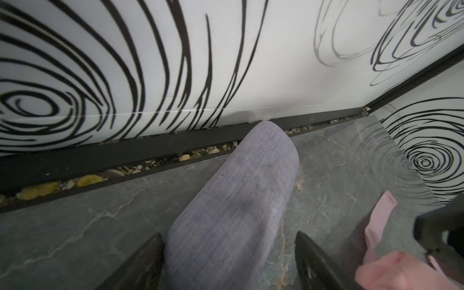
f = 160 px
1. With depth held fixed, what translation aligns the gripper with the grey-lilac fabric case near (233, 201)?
0.3 cm to the right / 1.1 cm up
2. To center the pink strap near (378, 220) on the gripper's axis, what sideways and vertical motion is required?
23.5 cm to the right / 12.2 cm down
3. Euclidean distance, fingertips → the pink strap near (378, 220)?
28.9 cm
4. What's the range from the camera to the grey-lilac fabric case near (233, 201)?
10.6 cm
